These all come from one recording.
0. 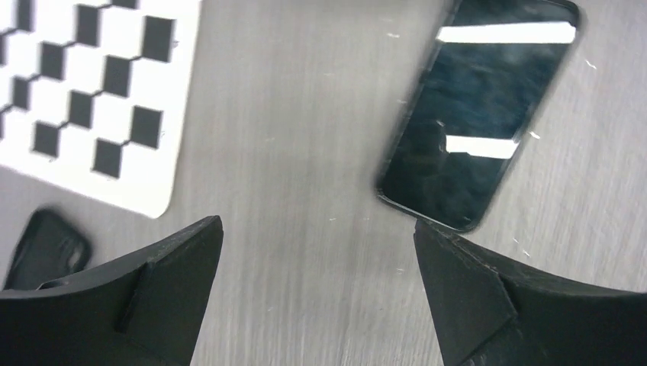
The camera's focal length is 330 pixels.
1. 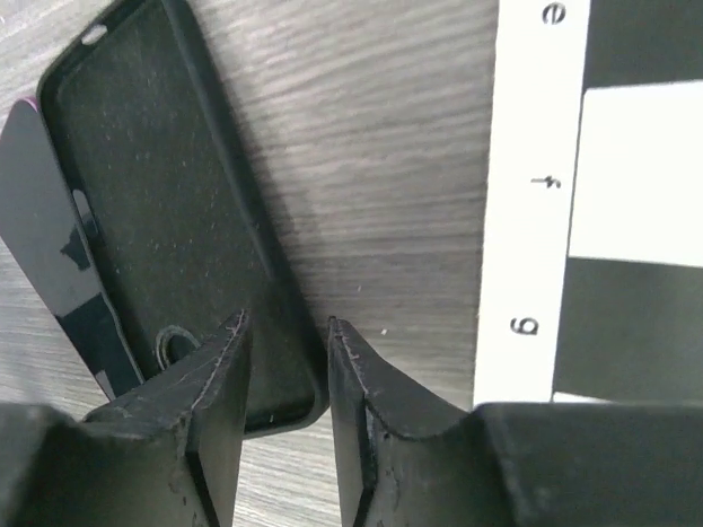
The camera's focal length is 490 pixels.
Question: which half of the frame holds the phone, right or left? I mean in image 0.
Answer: right

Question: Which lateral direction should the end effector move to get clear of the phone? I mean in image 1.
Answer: right

